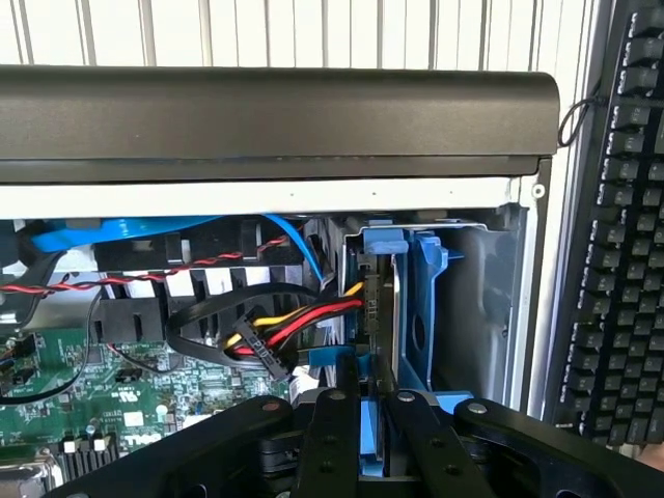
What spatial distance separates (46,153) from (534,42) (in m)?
0.330

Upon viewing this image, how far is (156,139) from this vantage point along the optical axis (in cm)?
13.1

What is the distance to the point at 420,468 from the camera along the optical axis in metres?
0.074

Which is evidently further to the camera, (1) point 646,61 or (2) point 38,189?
(1) point 646,61

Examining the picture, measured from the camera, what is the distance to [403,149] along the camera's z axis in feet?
0.459

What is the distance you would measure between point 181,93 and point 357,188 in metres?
0.065

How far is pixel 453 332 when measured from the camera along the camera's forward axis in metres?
0.228

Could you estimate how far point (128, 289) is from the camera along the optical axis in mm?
216

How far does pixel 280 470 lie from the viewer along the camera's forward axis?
9.7 cm

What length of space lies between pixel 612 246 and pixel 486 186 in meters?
0.233

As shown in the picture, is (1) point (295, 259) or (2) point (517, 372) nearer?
(2) point (517, 372)

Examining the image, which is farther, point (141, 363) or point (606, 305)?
point (606, 305)

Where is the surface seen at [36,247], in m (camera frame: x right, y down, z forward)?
(-0.116, -0.002, 0.159)

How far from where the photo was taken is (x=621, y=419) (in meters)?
0.350

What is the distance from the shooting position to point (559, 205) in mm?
337

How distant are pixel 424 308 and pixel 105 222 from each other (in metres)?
0.144

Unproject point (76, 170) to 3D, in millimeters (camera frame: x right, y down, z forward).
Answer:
(-83, -27, 131)

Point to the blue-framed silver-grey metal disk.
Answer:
(387, 317)
